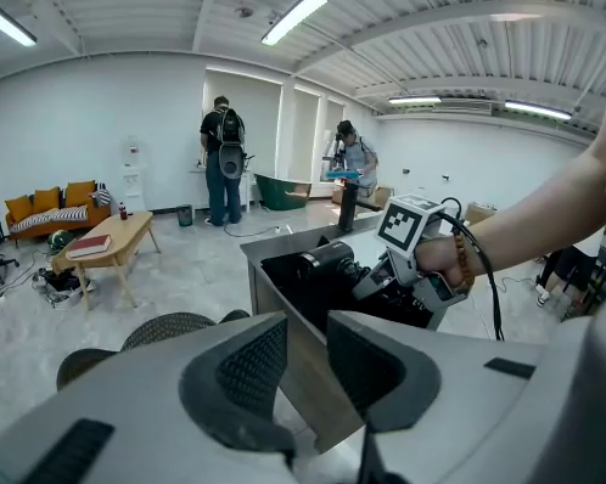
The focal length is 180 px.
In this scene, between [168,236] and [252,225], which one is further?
[252,225]

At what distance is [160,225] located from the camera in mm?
2360

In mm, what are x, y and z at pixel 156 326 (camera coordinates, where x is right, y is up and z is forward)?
(-584, -349, 602)

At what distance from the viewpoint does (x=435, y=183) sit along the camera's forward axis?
4.03m

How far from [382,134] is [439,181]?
2200mm

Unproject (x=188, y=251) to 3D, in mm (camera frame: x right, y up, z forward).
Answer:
(-1300, -121, 1909)

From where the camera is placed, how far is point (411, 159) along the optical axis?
4.31 meters

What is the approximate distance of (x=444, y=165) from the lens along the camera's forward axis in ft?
12.16

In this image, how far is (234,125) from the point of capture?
80.40 inches

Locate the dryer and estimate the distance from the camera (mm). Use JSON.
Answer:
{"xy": [329, 260], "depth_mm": 352}

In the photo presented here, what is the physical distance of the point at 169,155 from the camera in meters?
2.44

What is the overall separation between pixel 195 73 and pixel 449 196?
6.06m

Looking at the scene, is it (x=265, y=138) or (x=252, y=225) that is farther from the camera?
(x=265, y=138)

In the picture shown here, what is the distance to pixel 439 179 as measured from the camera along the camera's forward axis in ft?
12.80

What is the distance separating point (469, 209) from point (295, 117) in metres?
4.32

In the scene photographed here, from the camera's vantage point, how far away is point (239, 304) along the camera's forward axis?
136.8 cm

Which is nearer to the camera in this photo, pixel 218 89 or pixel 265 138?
pixel 218 89

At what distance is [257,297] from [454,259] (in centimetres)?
50.4
